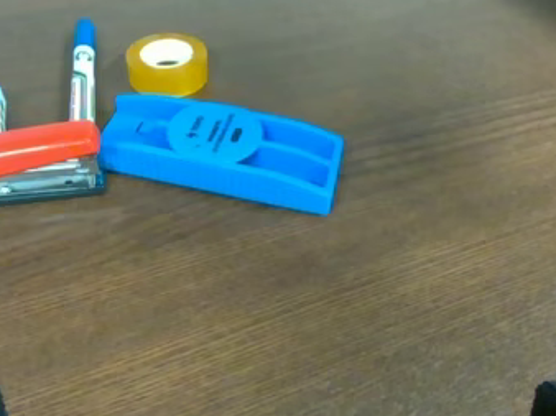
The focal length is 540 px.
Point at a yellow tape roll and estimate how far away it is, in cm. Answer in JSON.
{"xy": [166, 56], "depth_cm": 36.4}
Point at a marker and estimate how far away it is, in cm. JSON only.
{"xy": [83, 81], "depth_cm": 34.7}
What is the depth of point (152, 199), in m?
0.303
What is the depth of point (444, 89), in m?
0.394
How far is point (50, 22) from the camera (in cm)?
42.2
